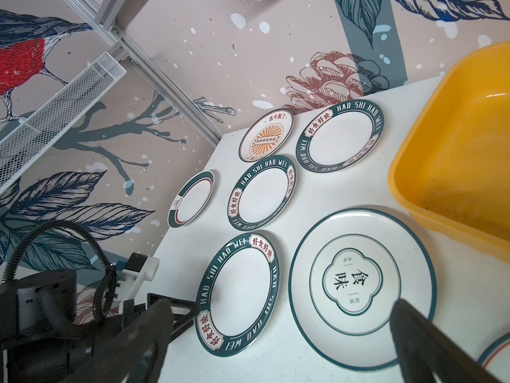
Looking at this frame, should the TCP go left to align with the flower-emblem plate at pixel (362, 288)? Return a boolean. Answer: false
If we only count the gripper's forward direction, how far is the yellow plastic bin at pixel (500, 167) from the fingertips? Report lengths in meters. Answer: 0.177 m
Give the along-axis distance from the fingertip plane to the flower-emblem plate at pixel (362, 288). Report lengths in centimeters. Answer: 13.1 cm
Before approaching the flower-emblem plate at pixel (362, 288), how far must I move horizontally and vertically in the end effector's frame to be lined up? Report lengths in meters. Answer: right: 0.104 m / down: 0.149 m
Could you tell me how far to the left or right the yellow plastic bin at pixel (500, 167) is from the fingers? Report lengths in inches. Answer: right: 10.3 in
